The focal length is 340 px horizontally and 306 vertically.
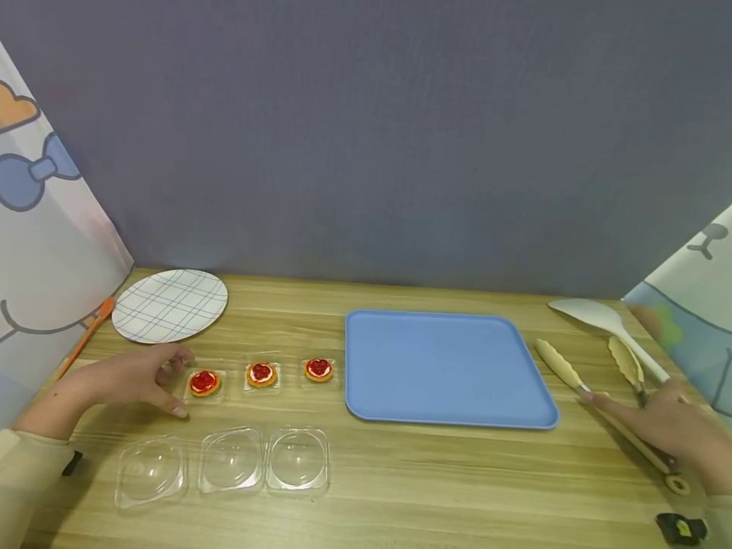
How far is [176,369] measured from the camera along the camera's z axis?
49.4 centimetres

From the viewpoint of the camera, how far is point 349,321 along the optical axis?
24.13 inches

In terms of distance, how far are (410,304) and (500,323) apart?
15.8cm

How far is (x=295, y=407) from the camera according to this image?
487 mm

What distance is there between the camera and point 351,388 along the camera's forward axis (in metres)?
0.513

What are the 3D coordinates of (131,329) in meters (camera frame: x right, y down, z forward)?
(-0.399, 0.104, 0.544)

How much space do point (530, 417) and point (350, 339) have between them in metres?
0.282

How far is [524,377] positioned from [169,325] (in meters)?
0.587

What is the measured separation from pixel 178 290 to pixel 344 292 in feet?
1.057

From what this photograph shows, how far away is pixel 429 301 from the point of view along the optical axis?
678mm

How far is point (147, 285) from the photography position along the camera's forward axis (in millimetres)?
624

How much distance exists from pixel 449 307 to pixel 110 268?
2.111 ft

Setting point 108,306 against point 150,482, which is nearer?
point 150,482

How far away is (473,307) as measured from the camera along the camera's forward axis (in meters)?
0.694

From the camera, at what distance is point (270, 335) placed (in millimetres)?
570

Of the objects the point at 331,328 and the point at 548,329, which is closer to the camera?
the point at 331,328

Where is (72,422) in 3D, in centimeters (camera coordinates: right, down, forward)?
(-32.0, 18.0, 34.0)

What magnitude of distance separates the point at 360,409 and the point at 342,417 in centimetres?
2.9

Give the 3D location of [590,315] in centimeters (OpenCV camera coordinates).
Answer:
(40.4, 8.2, 68.1)

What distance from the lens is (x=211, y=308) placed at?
0.602 meters

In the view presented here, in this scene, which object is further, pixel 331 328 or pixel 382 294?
pixel 382 294

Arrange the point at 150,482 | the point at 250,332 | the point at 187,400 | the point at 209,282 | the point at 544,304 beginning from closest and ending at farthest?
the point at 150,482 < the point at 187,400 < the point at 250,332 < the point at 209,282 < the point at 544,304

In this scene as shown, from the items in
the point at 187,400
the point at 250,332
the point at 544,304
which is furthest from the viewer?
the point at 544,304
